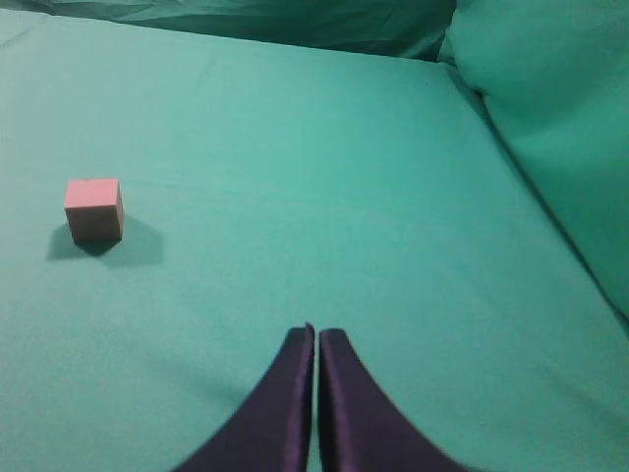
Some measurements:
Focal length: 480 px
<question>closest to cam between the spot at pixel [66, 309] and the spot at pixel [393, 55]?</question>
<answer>the spot at pixel [66, 309]</answer>
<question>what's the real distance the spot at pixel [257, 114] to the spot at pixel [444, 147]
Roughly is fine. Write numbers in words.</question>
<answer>twenty centimetres</answer>
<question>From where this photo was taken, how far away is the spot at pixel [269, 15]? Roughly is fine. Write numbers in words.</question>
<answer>seventy-one centimetres</answer>
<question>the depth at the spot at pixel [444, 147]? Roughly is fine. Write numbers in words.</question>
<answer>fifty centimetres</answer>
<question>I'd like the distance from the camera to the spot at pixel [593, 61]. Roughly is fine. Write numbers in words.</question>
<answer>thirty-seven centimetres</answer>
